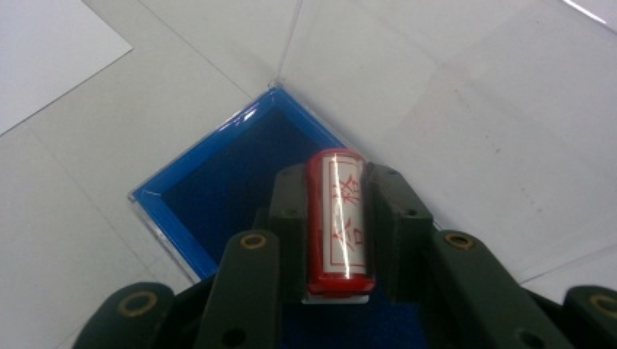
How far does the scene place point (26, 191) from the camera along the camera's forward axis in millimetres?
146

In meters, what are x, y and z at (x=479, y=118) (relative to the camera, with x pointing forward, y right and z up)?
(0.174, 0.095, 0.031)

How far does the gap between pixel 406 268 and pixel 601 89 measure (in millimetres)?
199

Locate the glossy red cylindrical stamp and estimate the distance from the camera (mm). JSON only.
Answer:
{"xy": [338, 218], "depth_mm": 93}

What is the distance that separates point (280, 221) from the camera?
0.253 ft

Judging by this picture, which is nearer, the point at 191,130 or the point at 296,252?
the point at 296,252

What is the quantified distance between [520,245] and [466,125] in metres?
0.066

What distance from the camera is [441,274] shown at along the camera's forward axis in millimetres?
64

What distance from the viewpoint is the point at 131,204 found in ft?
0.481

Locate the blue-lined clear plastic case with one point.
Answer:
(219, 192)

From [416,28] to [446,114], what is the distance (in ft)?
0.207

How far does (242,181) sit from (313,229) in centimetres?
5.5

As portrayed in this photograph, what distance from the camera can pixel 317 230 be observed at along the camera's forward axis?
92 mm

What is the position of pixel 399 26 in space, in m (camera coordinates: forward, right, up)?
(0.197, 0.057, 0.092)

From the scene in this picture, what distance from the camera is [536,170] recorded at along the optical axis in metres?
0.164

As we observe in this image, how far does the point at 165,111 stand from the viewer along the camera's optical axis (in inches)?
6.54

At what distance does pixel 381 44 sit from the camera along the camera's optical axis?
19.1cm

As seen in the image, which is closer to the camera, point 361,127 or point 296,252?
point 296,252
